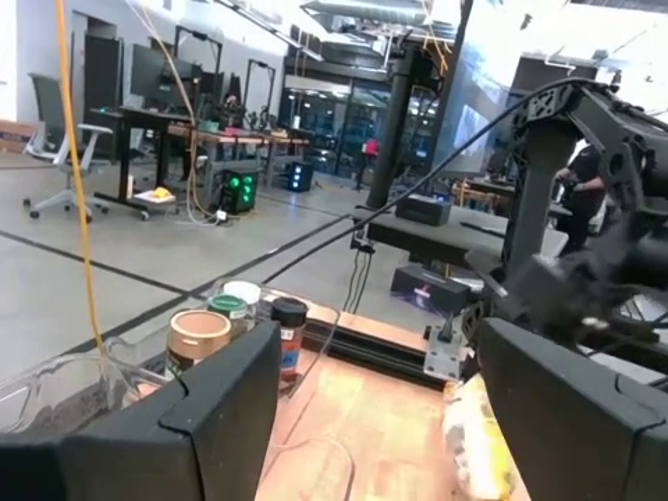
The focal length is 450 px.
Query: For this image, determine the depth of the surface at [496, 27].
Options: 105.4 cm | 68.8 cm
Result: 105.4 cm
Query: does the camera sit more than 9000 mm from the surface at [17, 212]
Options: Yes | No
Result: No
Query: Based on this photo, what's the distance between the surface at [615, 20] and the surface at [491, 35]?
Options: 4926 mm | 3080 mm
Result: 4926 mm
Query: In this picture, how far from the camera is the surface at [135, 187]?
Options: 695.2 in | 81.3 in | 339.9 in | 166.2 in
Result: 166.2 in
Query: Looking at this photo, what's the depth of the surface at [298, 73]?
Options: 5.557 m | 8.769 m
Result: 5.557 m
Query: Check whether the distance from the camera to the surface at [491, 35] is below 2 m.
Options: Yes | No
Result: Yes
